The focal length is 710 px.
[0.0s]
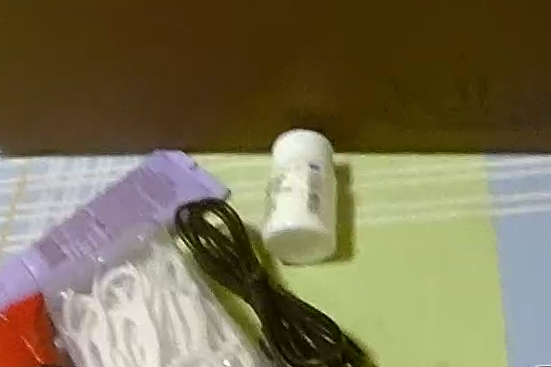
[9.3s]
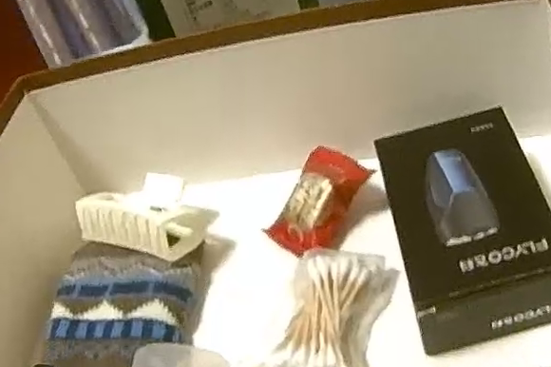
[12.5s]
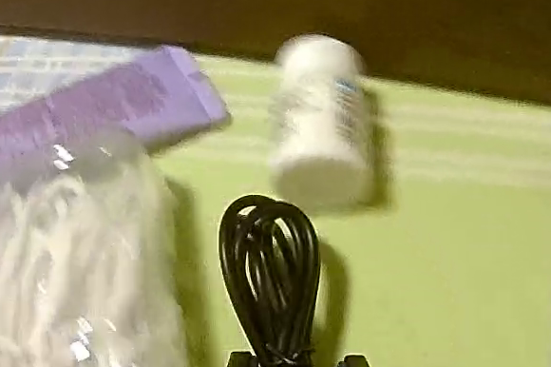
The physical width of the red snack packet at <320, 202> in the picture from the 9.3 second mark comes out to 4 cm.
